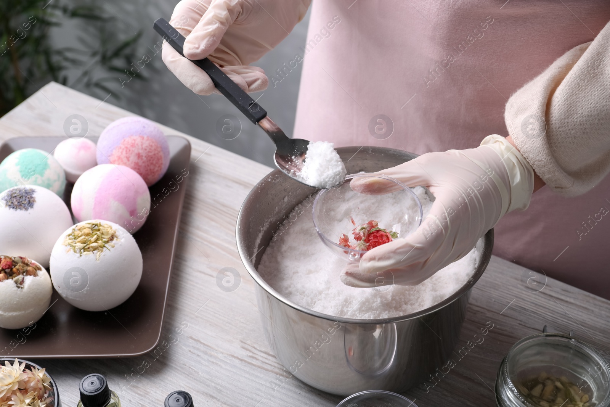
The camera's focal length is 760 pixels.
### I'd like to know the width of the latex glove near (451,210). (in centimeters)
Around 8.7 cm, I'd say.

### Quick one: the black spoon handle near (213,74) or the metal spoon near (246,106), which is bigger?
I think the metal spoon.

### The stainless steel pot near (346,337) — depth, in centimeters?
Close to 57.1 cm.

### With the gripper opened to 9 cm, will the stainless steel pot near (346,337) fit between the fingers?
no

